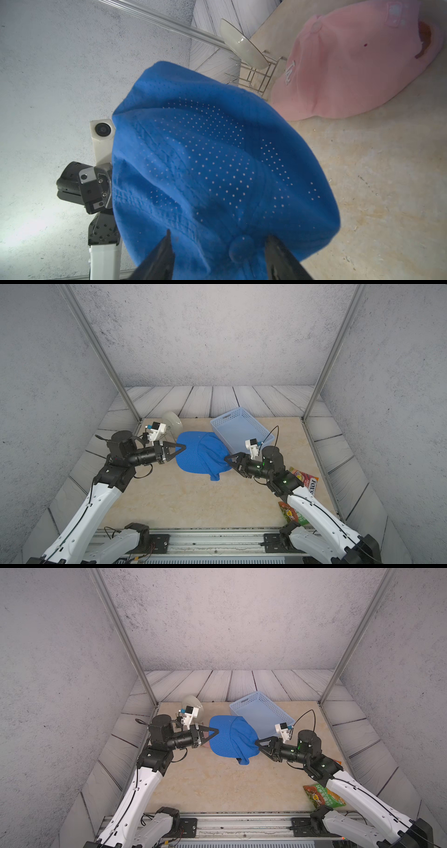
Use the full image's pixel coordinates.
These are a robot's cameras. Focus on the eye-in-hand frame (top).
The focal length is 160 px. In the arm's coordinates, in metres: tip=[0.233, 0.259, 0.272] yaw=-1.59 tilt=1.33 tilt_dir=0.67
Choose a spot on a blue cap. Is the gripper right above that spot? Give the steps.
Blue cap: at (218, 169)
Where the gripper would land: (428, 230)
Offset right in the picture ~ 0.012 m (measured parallel to the ground, though from here the point appears left of the landing spot)
Offset up in the picture ~ 0.036 m
Picture right, in the arm's axes = (cos(yaw), sin(yaw)) = (cos(-1.59), sin(-1.59)) = (-0.019, -1.000)
Picture up, in the arm's axes = (-sin(yaw), cos(yaw)) = (1.000, -0.019)
Move = offset right * picture right + offset up * picture up = 0.012 * (-0.019, -1.000) + 0.036 * (1.000, -0.019) = (0.036, -0.013) m
Target = tip + move = (0.233, 0.259) + (0.036, -0.013) = (0.269, 0.246) m
Length of the move = sqrt(0.036**2 + (-0.013)**2) = 0.038 m
Lined up (within 0.02 m)? 0.038 >= 0.02, so no
